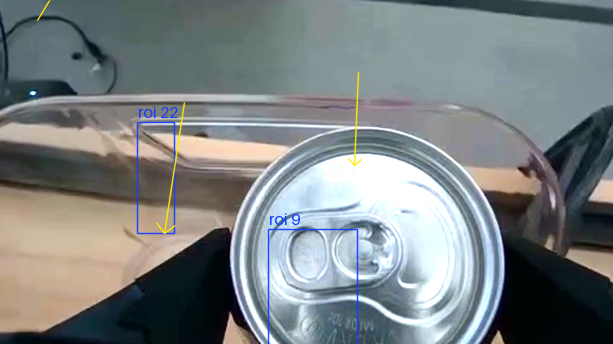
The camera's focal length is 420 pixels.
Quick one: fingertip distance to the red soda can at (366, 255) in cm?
Estimated at 2.1 centimeters.

